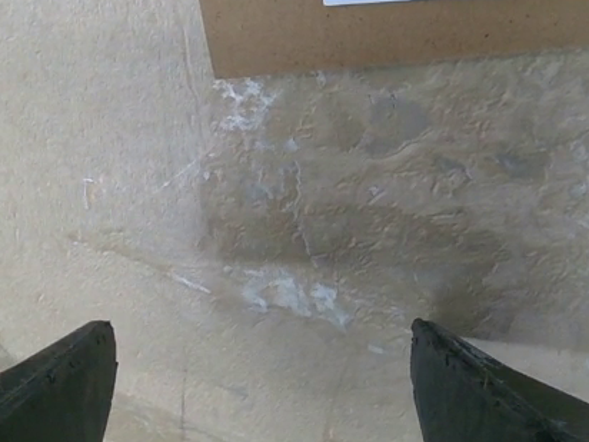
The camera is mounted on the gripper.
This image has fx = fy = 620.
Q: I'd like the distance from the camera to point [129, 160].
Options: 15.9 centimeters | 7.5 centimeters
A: 15.9 centimeters
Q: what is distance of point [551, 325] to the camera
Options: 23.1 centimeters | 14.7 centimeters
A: 14.7 centimeters
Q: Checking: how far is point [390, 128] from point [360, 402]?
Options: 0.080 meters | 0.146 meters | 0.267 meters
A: 0.080 meters
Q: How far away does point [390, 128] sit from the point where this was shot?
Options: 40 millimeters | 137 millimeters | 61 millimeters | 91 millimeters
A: 137 millimeters
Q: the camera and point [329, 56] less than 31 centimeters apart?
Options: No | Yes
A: Yes
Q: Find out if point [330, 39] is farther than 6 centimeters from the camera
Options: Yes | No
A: Yes
